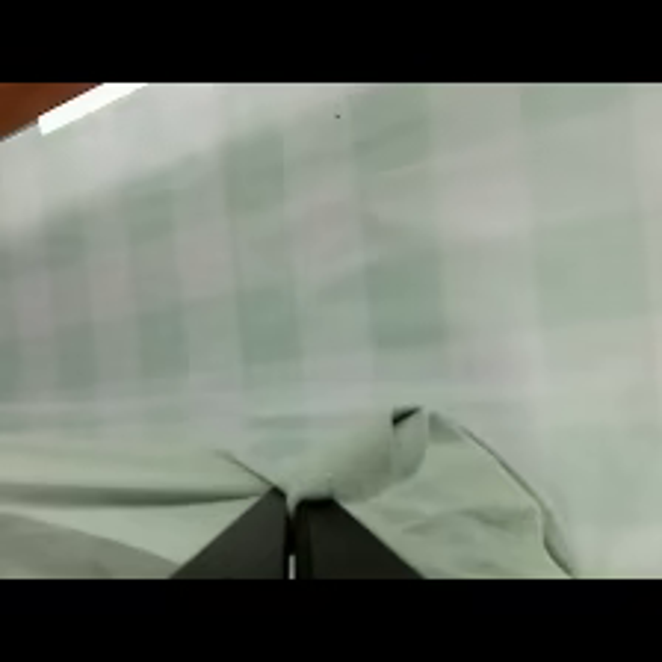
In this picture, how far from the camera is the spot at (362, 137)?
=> 330 millimetres
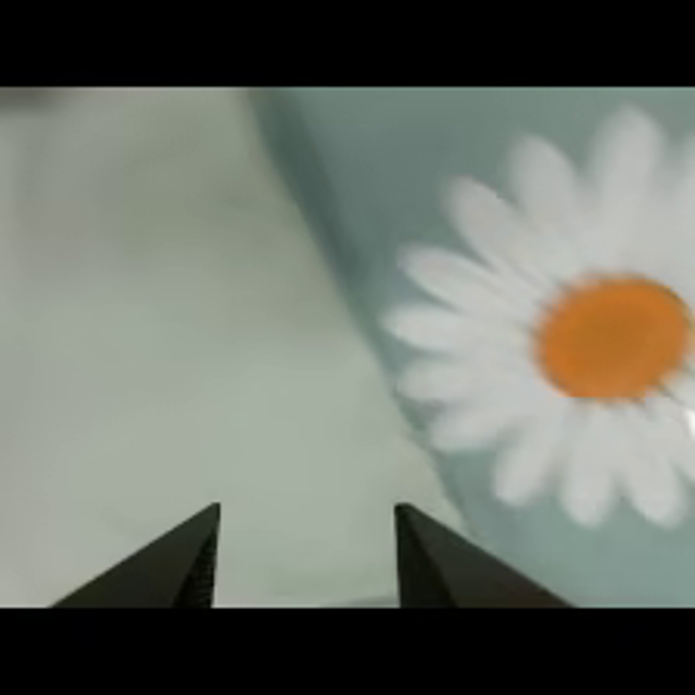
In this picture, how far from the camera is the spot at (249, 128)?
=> 218 millimetres
